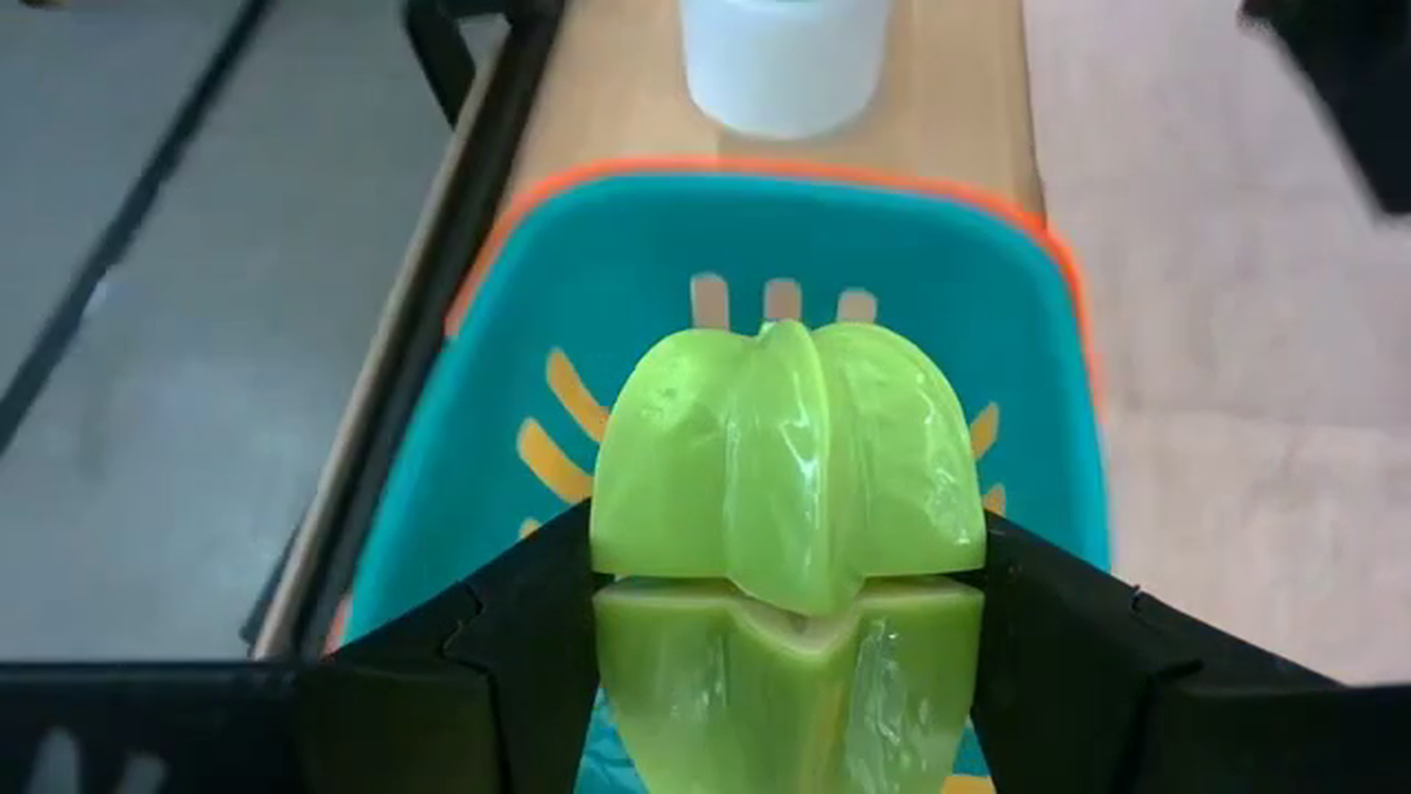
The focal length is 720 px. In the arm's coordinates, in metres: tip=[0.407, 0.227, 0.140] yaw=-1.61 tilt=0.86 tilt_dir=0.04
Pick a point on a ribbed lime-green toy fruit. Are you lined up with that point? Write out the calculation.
Ribbed lime-green toy fruit: at (788, 530)
Going straight down, the gripper lands at: (777, 528)
Offset right in the image ~ 0.001 m
Offset up in the image ~ -0.010 m
Image right, in the arm's axes = (cos(yaw), sin(yaw)) = (cos(-1.61), sin(-1.61)) = (-0.039, -0.999)
Image up, in the arm's axes = (-sin(yaw), cos(yaw)) = (0.999, -0.039)
Move = offset right * image right + offset up * image up = 0.001 * (-0.039, -0.999) + (-0.010) * (0.999, -0.039) = (-0.010, -0.001) m
Target = tip + move = (0.407, 0.227) + (-0.010, -0.001) = (0.397, 0.226) m
Distance to move = sqrt((-0.010)**2 + (-0.001)**2) = 0.010 m
Lined up (within 0.02 m)? 0.010 < 0.02, so yes
